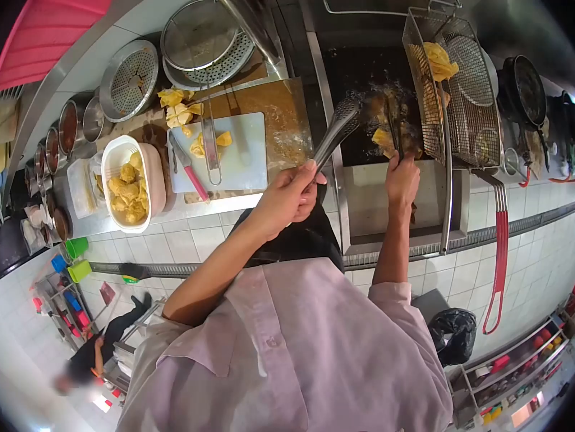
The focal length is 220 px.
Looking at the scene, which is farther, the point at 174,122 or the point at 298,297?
the point at 174,122

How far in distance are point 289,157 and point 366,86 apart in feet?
1.10

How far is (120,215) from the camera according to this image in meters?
0.55

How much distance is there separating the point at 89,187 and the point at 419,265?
200.4cm

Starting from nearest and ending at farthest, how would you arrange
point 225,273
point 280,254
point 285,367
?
1. point 285,367
2. point 225,273
3. point 280,254

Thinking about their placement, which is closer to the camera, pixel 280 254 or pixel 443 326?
pixel 280 254

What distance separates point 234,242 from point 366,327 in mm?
215

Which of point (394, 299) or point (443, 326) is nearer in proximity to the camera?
point (394, 299)

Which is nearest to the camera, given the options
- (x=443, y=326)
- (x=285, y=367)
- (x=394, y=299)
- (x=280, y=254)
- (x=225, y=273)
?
(x=285, y=367)

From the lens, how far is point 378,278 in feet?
1.42

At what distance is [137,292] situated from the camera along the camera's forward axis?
186.1 centimetres

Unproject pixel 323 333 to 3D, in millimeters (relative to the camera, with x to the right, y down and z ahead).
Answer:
(45, 141, 238)

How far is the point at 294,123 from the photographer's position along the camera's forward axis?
49.1cm

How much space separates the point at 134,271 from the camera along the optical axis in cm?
180.6

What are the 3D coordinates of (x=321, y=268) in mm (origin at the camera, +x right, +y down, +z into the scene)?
(55, 85, 347)

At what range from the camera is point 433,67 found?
33.0cm

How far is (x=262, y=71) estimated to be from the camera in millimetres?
461

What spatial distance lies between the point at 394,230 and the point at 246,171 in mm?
378

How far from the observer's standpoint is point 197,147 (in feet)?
1.60

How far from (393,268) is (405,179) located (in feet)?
0.63

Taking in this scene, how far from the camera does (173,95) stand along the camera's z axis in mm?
463

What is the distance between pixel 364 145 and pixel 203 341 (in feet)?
2.00

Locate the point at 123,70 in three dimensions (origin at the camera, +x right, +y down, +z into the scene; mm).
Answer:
(-512, -462, 431)
